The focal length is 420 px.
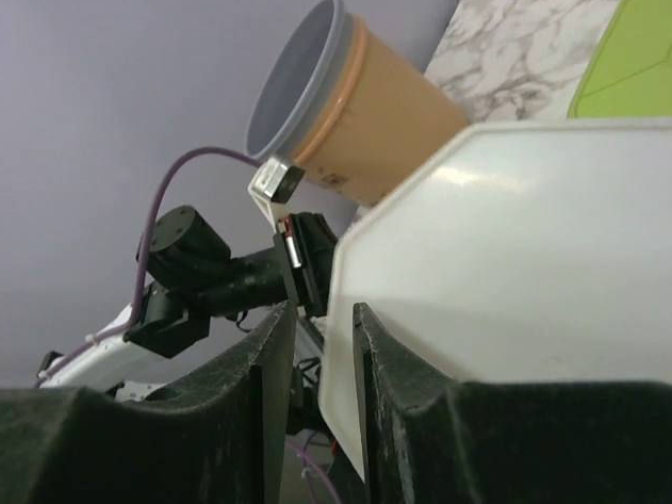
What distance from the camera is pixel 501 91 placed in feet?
2.04

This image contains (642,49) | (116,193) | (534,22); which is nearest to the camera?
(642,49)

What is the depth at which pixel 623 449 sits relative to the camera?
1.19 inches

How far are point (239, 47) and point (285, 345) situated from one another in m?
0.73

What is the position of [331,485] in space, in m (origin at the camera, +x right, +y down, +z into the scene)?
(-0.006, 0.344, 0.609)

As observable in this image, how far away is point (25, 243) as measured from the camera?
0.69 m

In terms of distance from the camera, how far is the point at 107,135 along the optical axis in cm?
68.7

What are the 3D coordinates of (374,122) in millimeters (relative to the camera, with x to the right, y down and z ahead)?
(49, -165, 530)

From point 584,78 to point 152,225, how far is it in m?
0.45

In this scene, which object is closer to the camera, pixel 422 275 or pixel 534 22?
pixel 422 275

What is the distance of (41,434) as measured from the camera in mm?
32

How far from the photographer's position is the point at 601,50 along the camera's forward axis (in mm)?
404

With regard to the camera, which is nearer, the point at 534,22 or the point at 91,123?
the point at 534,22

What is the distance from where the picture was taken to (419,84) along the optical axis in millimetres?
573

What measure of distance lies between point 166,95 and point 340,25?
0.36m

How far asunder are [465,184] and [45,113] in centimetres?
71.2

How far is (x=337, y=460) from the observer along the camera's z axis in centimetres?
63.0

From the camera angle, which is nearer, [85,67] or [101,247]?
[85,67]

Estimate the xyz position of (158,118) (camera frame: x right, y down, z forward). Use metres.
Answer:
(-0.303, -0.227, 0.710)

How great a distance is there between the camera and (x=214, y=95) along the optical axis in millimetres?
734

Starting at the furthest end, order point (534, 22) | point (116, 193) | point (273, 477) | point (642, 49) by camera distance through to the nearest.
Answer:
1. point (116, 193)
2. point (534, 22)
3. point (642, 49)
4. point (273, 477)

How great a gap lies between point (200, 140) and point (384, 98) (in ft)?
1.22

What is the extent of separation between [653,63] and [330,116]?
0.32 m
